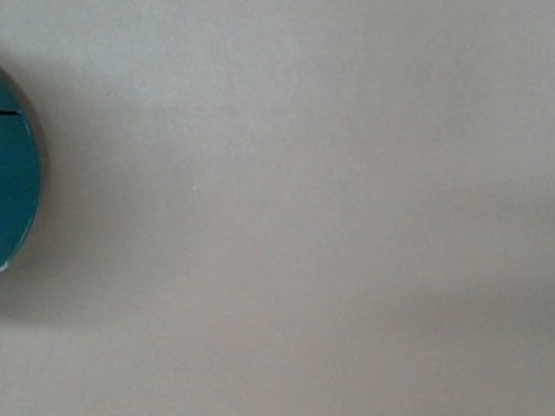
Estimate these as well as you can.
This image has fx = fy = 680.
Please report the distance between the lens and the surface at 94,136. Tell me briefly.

The distance from the camera to the surface at 94,136 is 60.6 cm.

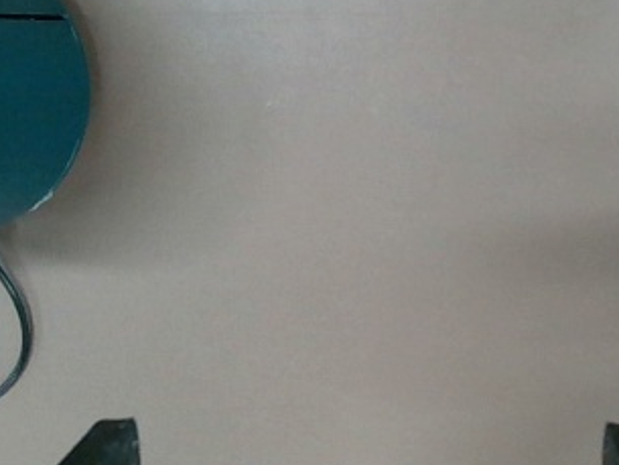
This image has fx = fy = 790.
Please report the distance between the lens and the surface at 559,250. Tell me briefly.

The distance from the camera to the surface at 559,250 is 59.2 cm.

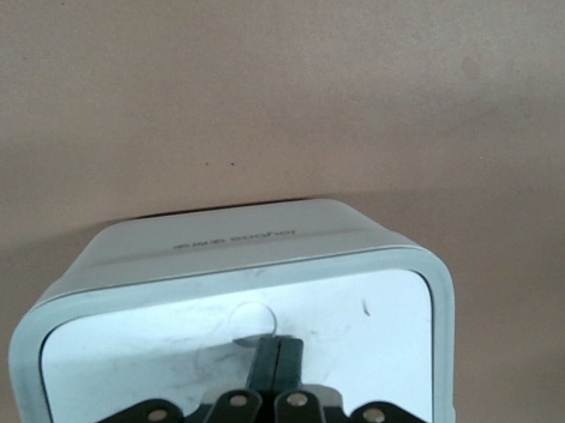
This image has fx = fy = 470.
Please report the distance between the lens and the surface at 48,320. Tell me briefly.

The distance from the camera to the surface at 48,320 is 14.3 cm.

